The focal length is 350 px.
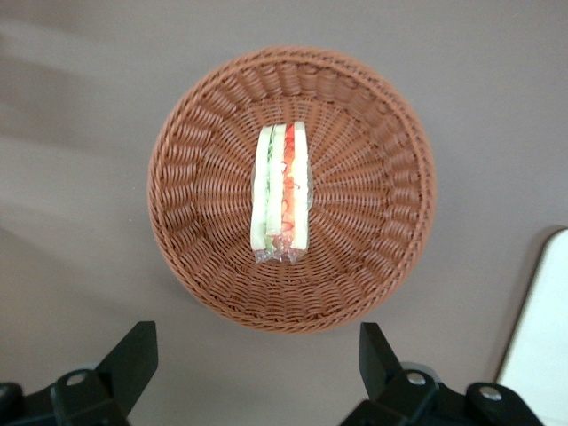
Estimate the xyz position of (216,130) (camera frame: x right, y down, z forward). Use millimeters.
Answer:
(-78, -96, 382)

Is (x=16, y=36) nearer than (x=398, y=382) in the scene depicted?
No

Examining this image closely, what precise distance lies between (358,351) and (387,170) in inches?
8.93

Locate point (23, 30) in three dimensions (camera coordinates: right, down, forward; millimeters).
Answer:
(-290, -206, 380)

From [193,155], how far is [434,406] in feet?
1.106

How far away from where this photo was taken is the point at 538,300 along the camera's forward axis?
42.0cm

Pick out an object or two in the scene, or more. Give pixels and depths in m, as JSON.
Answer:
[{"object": "basket", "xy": [203, 222], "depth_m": 0.397}]

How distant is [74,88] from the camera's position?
38.8cm

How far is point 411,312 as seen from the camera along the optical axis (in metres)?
0.425

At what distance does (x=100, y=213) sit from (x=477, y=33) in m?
0.479

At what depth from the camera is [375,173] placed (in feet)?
1.270

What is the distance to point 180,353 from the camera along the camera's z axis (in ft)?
1.421

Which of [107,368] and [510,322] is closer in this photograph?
[107,368]

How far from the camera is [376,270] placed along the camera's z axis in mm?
379

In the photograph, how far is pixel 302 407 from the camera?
44.4 cm

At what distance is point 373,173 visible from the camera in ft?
1.271

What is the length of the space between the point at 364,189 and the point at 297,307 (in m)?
0.152

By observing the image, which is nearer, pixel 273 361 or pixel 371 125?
pixel 371 125
